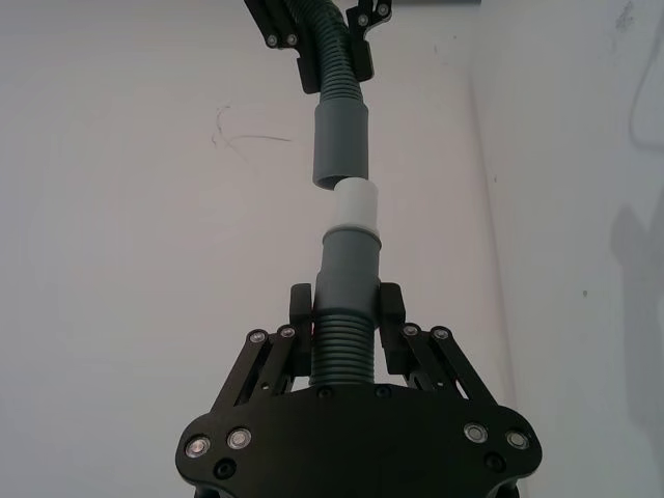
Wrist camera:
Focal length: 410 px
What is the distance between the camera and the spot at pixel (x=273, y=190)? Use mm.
531 mm, roughly.
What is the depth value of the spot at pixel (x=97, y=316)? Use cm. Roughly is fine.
Its depth is about 47 cm.
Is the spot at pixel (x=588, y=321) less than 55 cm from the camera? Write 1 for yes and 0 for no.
1
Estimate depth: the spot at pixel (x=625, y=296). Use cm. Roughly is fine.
21 cm.
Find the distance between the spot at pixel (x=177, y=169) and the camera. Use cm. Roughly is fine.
Roughly 54 cm.
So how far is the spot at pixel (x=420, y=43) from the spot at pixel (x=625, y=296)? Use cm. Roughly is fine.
It's about 53 cm.
